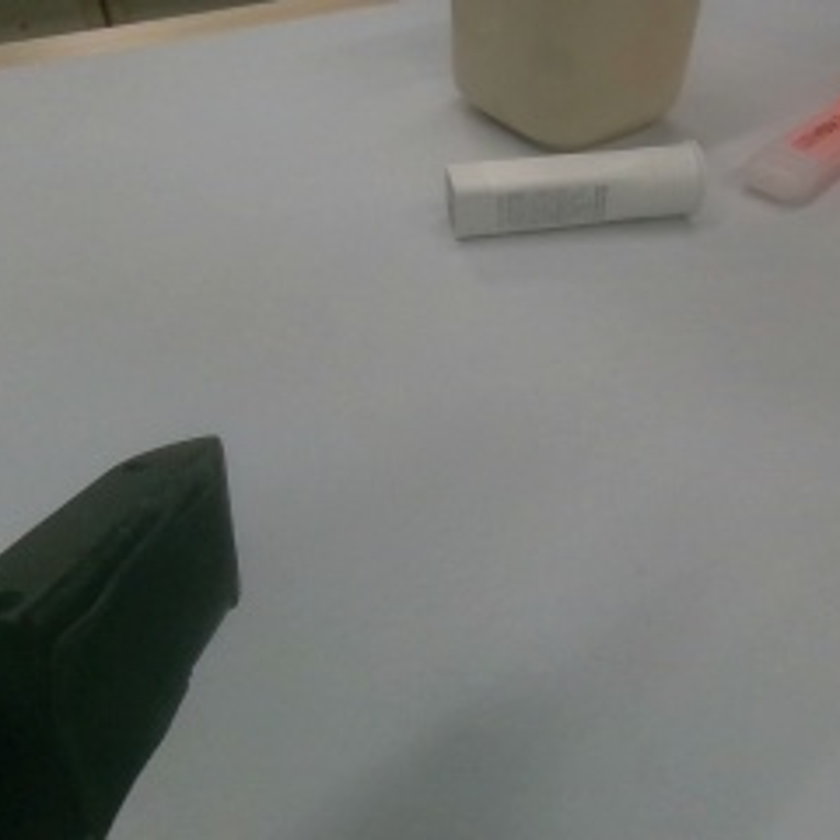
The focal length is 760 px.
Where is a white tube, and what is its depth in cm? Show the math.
Pixel: (537, 194)
Edge pixels: (448, 202), (703, 179)
Size in the image = sqrt((703 - 448)^2 + (202 - 179)^2) = 256 px
Actual size ≈ 8.9 cm
Depth = focal length * actual size / size in the image = 760 * 8.9 / 256 = 26.4 cm
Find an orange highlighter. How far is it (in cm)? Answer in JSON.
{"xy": [799, 166], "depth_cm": 28.7}
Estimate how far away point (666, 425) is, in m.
0.203
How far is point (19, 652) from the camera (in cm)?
6.0
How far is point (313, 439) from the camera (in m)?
0.194
